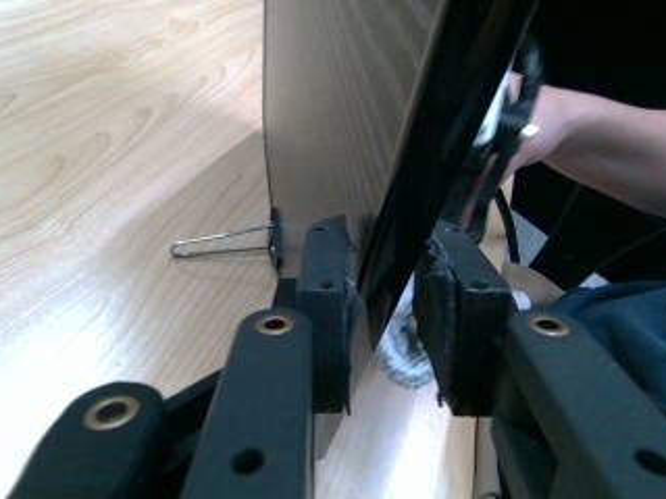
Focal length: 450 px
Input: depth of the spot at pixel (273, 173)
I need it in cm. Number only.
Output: 34.2
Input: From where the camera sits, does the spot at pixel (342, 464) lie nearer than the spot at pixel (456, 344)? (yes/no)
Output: No.
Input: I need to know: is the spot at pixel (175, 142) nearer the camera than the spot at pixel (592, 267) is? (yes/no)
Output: Yes.
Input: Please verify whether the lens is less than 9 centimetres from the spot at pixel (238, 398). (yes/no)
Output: Yes.
